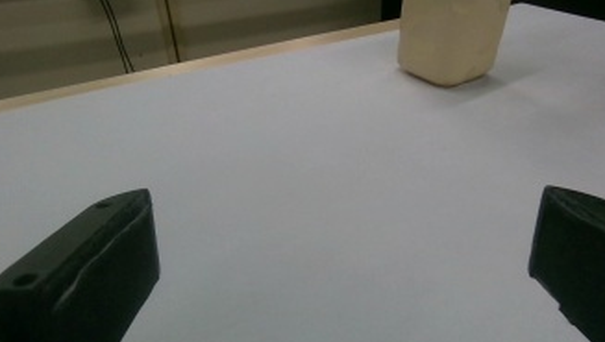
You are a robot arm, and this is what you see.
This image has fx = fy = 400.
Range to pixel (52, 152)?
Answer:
31 centimeters.
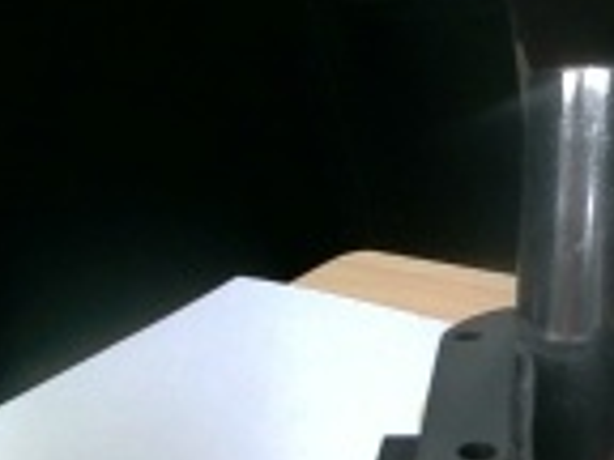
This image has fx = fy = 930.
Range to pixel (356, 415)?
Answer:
46 centimeters.
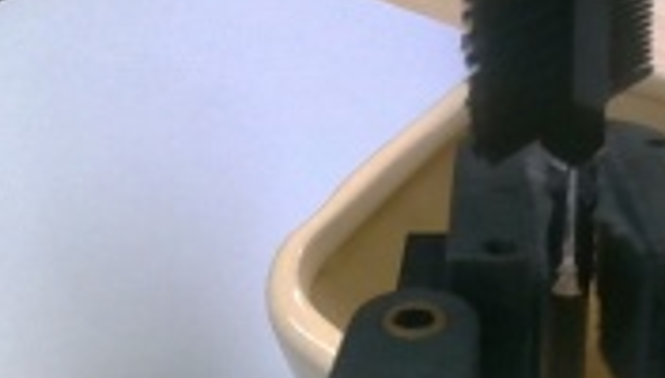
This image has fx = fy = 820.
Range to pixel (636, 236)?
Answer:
8 centimeters.
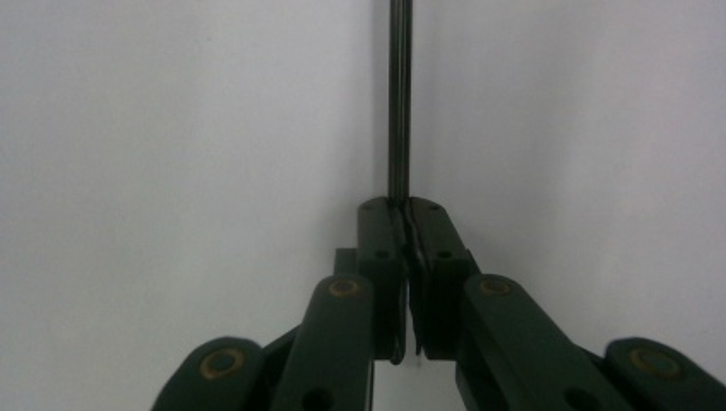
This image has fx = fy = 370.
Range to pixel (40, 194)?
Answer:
10 centimeters.
